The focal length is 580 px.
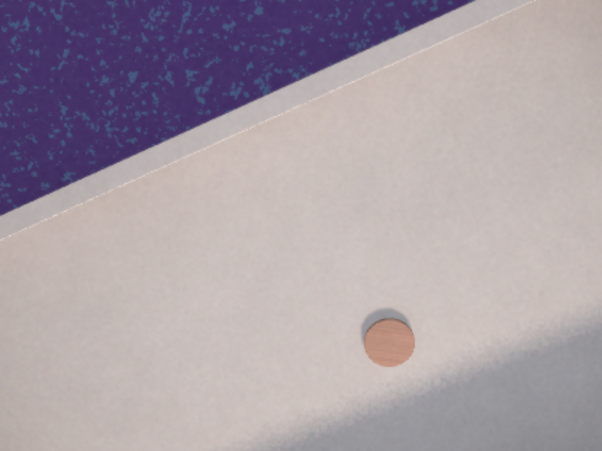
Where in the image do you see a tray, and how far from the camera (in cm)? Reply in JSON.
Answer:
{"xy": [341, 229], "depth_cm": 20.2}

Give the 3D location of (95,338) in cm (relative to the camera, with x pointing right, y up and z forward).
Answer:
(-7.6, -4.2, 21.5)

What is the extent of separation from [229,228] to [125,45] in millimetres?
70

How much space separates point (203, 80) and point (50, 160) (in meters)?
0.061

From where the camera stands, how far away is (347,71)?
6.19 inches

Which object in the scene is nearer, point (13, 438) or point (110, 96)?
point (110, 96)

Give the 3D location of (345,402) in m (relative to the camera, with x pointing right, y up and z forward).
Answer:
(0.017, -0.066, 0.216)

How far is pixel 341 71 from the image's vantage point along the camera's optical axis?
15.7cm

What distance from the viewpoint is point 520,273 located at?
0.202 meters

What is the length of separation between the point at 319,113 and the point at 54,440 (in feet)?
0.524

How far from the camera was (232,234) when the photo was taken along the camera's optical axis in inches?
8.03

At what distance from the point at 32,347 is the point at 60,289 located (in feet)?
0.085

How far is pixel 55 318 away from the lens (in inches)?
8.42

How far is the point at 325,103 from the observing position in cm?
19.3

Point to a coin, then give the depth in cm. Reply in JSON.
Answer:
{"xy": [389, 342], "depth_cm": 20.8}

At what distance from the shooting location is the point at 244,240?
204 millimetres

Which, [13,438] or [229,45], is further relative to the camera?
[13,438]

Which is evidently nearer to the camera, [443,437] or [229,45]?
[229,45]

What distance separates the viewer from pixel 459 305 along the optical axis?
20.6cm
